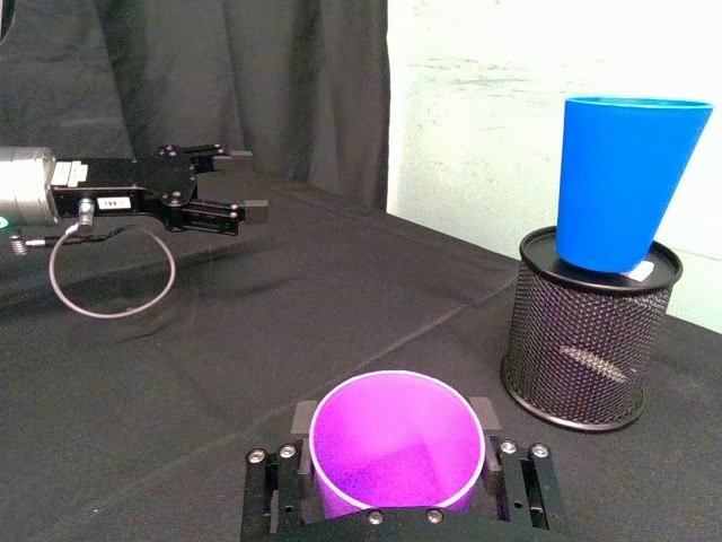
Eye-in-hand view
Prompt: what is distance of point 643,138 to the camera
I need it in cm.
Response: 19.1

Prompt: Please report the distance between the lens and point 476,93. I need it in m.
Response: 0.797

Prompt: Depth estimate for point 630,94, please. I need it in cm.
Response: 61.2

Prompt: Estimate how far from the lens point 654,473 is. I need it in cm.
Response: 23.4

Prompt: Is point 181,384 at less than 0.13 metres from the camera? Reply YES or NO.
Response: NO

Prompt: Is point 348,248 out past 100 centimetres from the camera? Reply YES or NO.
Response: NO

